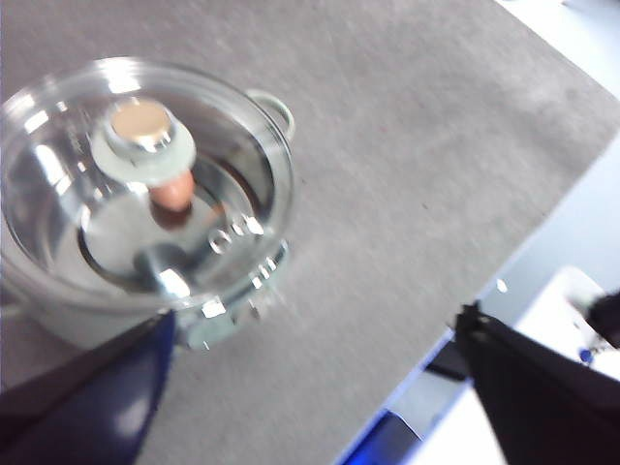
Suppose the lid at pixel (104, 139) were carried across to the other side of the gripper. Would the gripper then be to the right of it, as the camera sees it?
no
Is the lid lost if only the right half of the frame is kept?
yes
